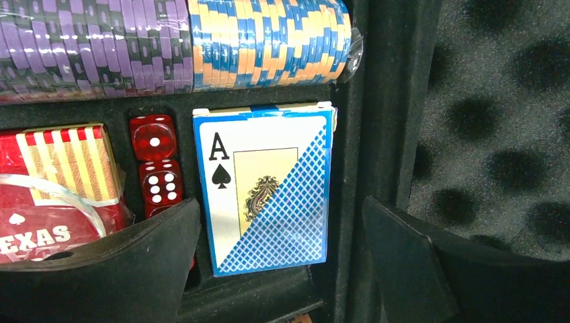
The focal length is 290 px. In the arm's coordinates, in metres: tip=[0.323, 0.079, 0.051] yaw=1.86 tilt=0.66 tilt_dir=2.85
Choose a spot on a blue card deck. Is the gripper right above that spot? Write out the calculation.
Blue card deck: pixel (265, 196)
Spot straight below the gripper: (270, 198)
Offset right in the image ≈ -0.002 m
Offset up in the image ≈ 0.002 m
Image right, in the arm's axes = (cos(yaw), sin(yaw)) = (cos(1.86), sin(1.86)) = (-0.285, 0.958)
Image up, in the arm's axes = (-sin(yaw), cos(yaw)) = (-0.958, -0.285)
Move = offset right · image right + offset up · image up = -0.002 · (-0.285, 0.958) + 0.002 · (-0.958, -0.285) = (-0.001, -0.002) m
Goal = tip + move = (0.323, 0.079) + (-0.001, -0.002) = (0.322, 0.077) m
Distance to move = √((-0.001)² + (-0.002)²) = 0.002 m
Lined up (within 0.02 m)? 0.002 < 0.02, so yes
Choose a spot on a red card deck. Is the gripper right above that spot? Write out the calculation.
Red card deck: pixel (60, 178)
Spot straight below the gripper: (270, 198)
Offset right in the image ≈ -0.085 m
Offset up in the image ≈ 0.024 m
Image right, in the arm's axes = (cos(yaw), sin(yaw)) = (cos(1.86), sin(1.86)) = (-0.285, 0.958)
Image up, in the arm's axes = (-sin(yaw), cos(yaw)) = (-0.958, -0.285)
Move = offset right · image right + offset up · image up = -0.085 · (-0.285, 0.958) + 0.024 · (-0.958, -0.285) = (0.001, -0.088) m
Goal = tip + move = (0.323, 0.079) + (0.001, -0.088) = (0.324, -0.009) m
Distance to move = √(0.001² + (-0.088)²) = 0.088 m
Lined up (within 0.02 m)? 0.088 ≥ 0.02, so no
